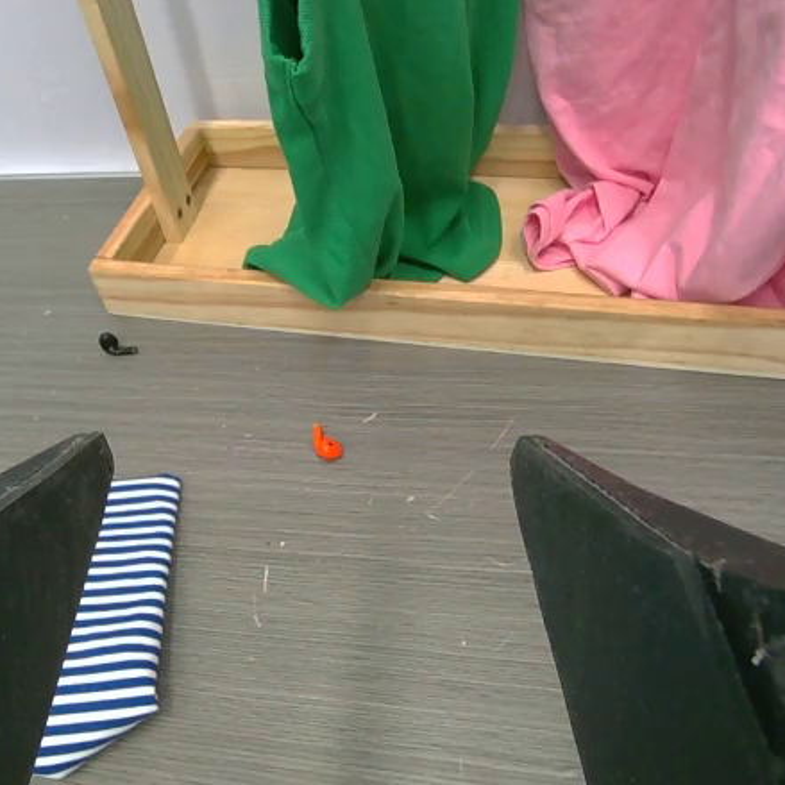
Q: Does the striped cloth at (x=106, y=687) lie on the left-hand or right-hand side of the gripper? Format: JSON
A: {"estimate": "left"}
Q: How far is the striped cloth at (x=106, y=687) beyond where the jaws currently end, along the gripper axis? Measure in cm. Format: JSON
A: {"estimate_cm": 2.5}
